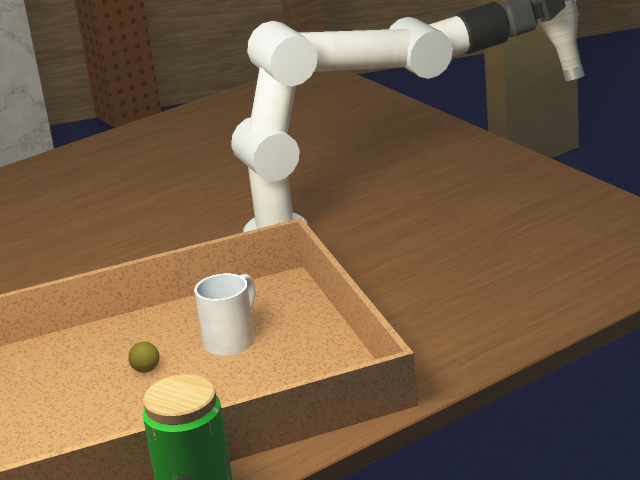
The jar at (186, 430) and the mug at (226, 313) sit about 33 cm from each other.
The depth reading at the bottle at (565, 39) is 219 cm.
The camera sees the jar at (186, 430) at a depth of 155 cm.
